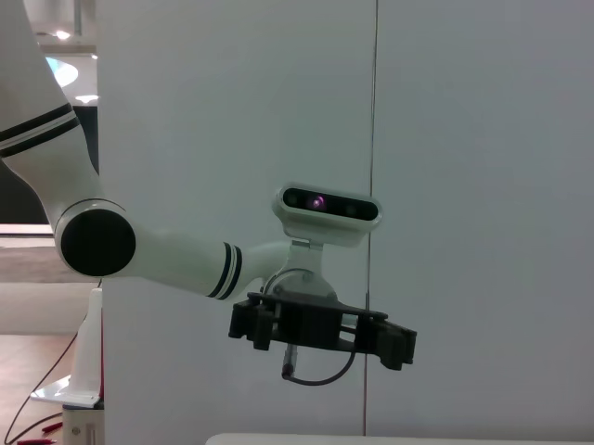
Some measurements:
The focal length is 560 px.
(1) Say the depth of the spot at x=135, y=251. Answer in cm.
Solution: 47.8 cm.
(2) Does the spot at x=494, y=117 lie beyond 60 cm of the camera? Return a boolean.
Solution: true
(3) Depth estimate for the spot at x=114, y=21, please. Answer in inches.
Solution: 29.8 in or so.
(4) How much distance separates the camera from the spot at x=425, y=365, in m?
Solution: It's roughly 0.811 m from the lens.
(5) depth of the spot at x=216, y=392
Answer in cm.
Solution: That's 81.2 cm.
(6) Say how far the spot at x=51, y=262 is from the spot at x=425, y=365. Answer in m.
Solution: Around 3.442 m, point to point.
